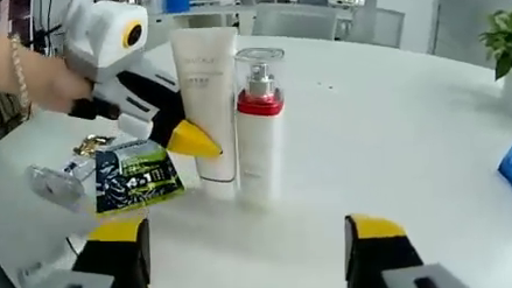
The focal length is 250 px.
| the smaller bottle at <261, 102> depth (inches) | 7.9 |
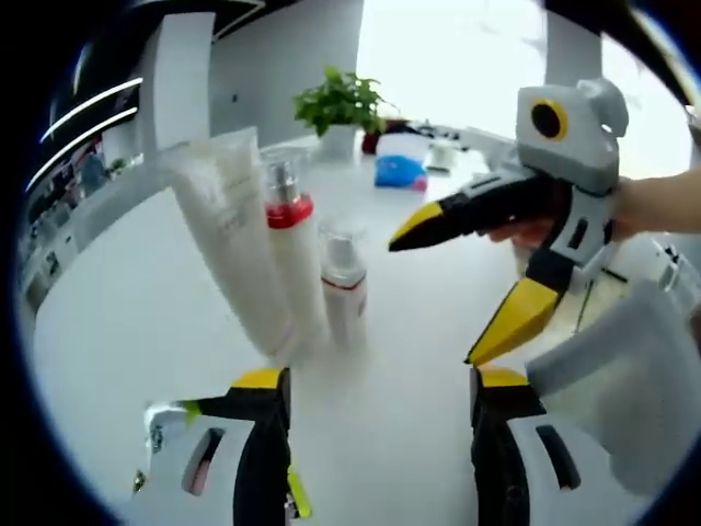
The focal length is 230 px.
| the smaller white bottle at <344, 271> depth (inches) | 6.1 |
